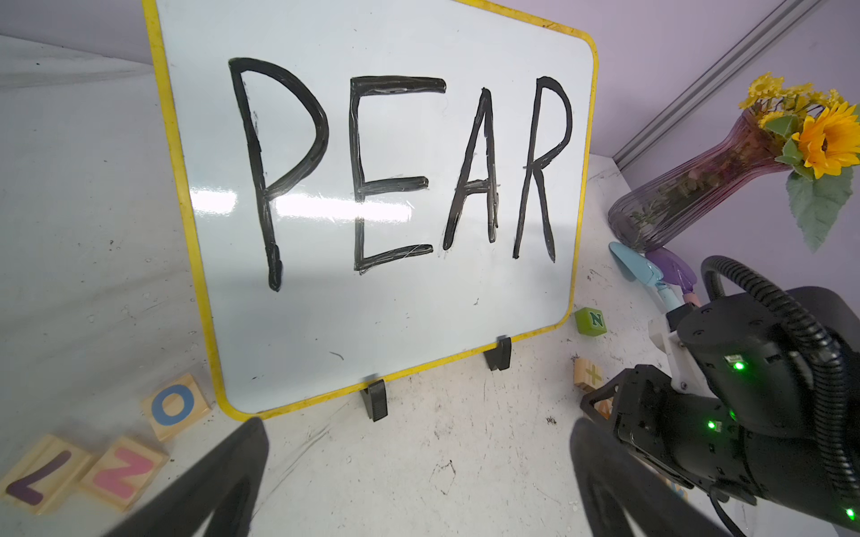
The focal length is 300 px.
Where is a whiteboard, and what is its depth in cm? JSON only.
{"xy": [329, 105], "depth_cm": 19.8}
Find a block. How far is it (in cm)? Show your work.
Location: (174, 407)
Edges: (163, 387), (187, 427)
Apparent size = sqrt((187 - 163)^2 + (427 - 387)^2) = 47 px
Real size: about 3.1 cm
Depth = focal length * real size / apparent size = 300 * 3.1 / 47 = 19.8 cm
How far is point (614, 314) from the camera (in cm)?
44.8
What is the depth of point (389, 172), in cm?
22.5
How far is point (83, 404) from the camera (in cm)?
20.1
